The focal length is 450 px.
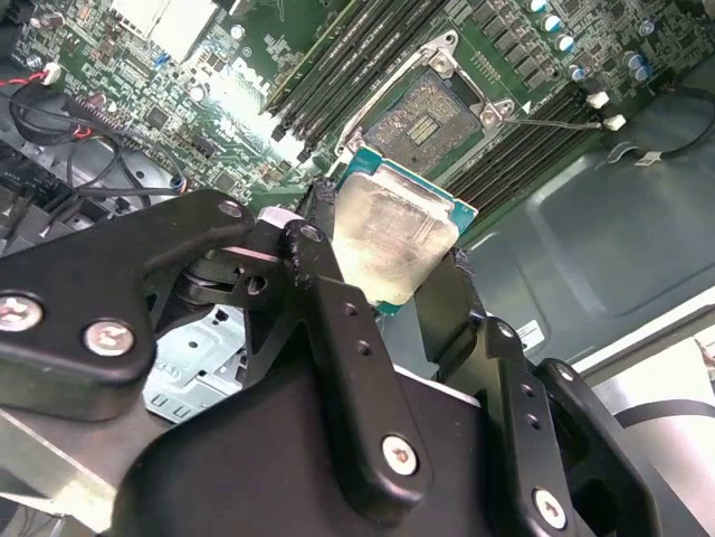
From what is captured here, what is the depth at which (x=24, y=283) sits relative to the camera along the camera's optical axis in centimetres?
6.2

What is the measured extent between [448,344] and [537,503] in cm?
6.2

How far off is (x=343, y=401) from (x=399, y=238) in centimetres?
8.5

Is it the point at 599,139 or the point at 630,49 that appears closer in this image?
the point at 630,49

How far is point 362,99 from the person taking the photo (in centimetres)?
27.7

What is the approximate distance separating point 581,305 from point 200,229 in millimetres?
205

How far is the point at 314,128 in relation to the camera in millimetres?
288

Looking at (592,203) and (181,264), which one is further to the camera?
(592,203)

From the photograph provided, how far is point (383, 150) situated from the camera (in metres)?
0.293

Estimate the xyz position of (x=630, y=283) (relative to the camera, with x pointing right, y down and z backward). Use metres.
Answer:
(0.135, 0.008, -0.216)

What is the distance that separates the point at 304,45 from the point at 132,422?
0.251m

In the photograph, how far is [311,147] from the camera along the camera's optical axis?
29.5 centimetres

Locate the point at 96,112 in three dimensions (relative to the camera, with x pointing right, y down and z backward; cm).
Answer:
(-16.8, -10.0, -28.4)

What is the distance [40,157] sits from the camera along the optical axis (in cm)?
28.7

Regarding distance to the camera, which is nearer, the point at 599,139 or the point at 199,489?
the point at 199,489

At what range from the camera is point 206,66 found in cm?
26.9

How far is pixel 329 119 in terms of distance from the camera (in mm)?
283

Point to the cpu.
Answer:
(397,241)
